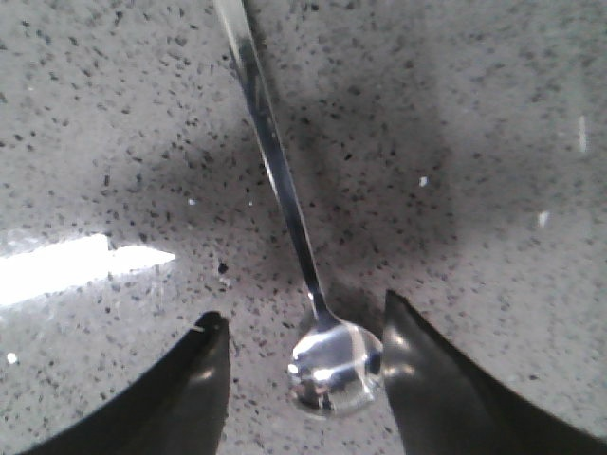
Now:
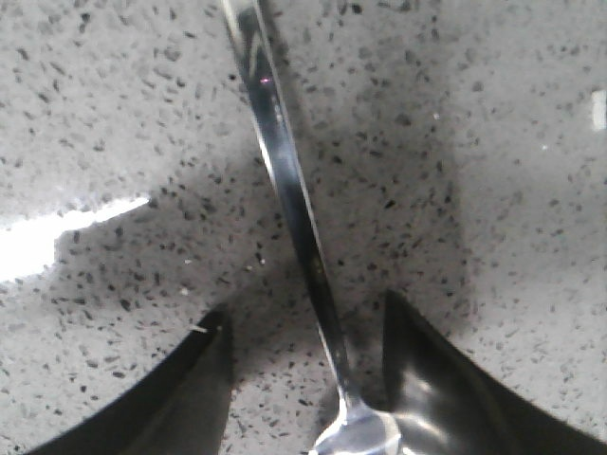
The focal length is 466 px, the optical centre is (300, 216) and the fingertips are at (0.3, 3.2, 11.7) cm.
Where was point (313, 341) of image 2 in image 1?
[292, 270]
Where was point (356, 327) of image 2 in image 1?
[326, 259]
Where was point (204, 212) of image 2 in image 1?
[204, 162]
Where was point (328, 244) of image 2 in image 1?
[302, 189]
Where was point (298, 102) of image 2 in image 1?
[274, 77]
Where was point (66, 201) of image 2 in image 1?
[100, 152]
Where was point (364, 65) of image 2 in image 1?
[322, 49]
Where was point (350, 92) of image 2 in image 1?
[313, 68]
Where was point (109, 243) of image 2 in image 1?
[131, 186]
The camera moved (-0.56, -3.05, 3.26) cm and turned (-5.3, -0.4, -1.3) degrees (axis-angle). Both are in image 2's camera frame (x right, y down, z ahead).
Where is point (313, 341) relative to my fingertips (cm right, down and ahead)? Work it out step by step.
Same point in image 1: (292, 270)
Lens distortion: small
Corrected for the turn = (292, 270) rotated by (5.3, 0.4, 1.3) degrees = (295, 226)
Parallax in y = 226 - 341 = -115 px
Pixels from centre = 226 - 216 = 10 px
Depth = (focal length · move down - pixels from centre · move ahead) / parallax = (466 · (-3.05) - 10 · 3.26) / (-115) = (-1421.3 - 32.6) / (-115) = -1453.9 / (-115) = 12.6 cm
Right of the camera = (x - centre x) · depth / focal length = (313 - 300) · 12.6 / 466 = 0.4 cm
Down from the camera = (y - centre y) · depth / focal length = (341 - 216) · 12.6 / 466 = 3.4 cm
Offset = (right, down, depth) - fingertips = (0.4, 3.4, 12.6) - (0.3, 3.2, 11.7) = (0.1, 0.2, 0.9) cm
Between the fingers? maybe
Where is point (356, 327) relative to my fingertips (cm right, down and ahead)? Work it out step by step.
Same point in image 1: (326, 259)
Lens distortion: small
Corrected for the turn = (326, 259) rotated by (5.3, 0.4, 1.3) degrees = (329, 216)
Parallax in y = 216 - 327 = -111 px
Pixels from centre = 216 - 216 = 0 px
Depth = (focal length · move down - pixels from centre · move ahead) / parallax = (466 · (-3.05) - 0 · 3.26) / (-111) = (-1421.3 - 0) / (-111) = -1421.3 / (-111) = 12.8 cm
Right of the camera = (x - centre x) · depth / focal length = (356 - 300) · 12.8 / 466 = 1.5 cm
Down from the camera = (y - centre y) · depth / focal length = (327 - 216) · 12.8 / 466 = 3.0 cm
Offset = (right, down, depth) - fingertips = (1.5, 3.0, 12.8) - (0.3, 3.2, 11.7) = (1.2, -0.2, 1.1) cm
Between the fingers? maybe
